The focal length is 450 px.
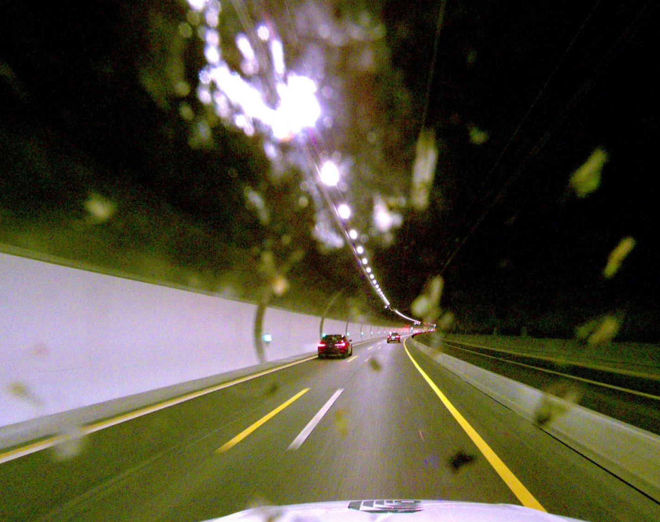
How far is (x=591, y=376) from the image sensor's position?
13041 millimetres

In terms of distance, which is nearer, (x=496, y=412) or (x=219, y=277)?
(x=496, y=412)

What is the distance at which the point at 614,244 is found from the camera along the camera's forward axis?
54.2ft

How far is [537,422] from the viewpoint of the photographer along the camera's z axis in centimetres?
638

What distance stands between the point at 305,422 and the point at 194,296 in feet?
32.2

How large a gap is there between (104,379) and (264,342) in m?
13.9

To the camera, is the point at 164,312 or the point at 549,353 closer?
the point at 164,312

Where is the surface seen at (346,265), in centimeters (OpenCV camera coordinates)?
(137, 38, 3513)

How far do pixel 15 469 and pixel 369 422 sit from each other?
4.73 m

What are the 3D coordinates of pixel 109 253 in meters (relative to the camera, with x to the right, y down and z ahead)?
(-5.11, -0.11, 11.27)

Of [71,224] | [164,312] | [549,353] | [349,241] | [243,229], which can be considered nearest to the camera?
[71,224]

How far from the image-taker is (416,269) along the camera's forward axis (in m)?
47.5

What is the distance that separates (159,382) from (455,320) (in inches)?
2527

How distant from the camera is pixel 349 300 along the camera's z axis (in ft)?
171

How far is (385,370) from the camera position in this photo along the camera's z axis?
57.3 ft

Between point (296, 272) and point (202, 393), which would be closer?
point (202, 393)

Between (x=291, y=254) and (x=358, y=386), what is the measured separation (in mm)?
11893

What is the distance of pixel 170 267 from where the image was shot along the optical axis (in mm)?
14070

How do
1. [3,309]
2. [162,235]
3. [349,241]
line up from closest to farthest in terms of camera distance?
[3,309], [162,235], [349,241]

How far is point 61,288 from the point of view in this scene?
10.1m

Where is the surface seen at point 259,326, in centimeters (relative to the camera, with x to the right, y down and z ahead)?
(-370, 351, 2416)

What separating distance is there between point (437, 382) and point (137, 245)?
29.4 ft

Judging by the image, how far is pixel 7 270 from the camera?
8.75m
